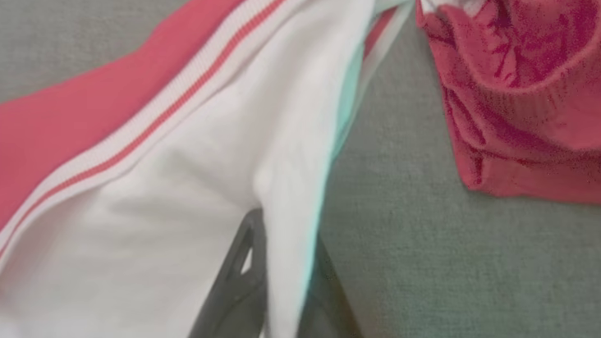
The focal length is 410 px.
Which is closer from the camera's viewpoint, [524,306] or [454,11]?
[524,306]

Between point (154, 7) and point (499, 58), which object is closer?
point (499, 58)

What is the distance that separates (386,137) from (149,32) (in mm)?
137

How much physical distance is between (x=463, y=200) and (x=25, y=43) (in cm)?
24.0

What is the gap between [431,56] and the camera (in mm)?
218

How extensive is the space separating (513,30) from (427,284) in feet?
0.401

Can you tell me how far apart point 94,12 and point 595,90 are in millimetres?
247

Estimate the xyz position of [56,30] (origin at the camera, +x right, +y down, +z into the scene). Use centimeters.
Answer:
(-13.6, -7.7, 21.7)

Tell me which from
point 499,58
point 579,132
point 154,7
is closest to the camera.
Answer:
point 579,132

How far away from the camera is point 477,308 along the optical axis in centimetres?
16.9

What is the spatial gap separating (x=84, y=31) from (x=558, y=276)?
26.2 centimetres

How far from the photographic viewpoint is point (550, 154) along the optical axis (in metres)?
0.183

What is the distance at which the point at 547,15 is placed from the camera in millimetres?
177

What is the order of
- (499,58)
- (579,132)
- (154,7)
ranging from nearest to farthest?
(579,132) < (499,58) < (154,7)

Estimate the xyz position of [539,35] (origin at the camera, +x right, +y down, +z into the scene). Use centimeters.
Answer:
(10.3, -5.8, 18.4)

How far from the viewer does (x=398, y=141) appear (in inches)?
7.72

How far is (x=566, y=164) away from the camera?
0.612 feet

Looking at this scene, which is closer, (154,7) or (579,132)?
(579,132)

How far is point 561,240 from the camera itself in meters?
0.181

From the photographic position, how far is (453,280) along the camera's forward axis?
173mm

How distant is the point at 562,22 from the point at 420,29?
67mm

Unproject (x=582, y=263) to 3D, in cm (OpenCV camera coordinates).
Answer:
(12.1, 4.1, 17.8)

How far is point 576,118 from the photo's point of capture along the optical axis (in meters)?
0.167
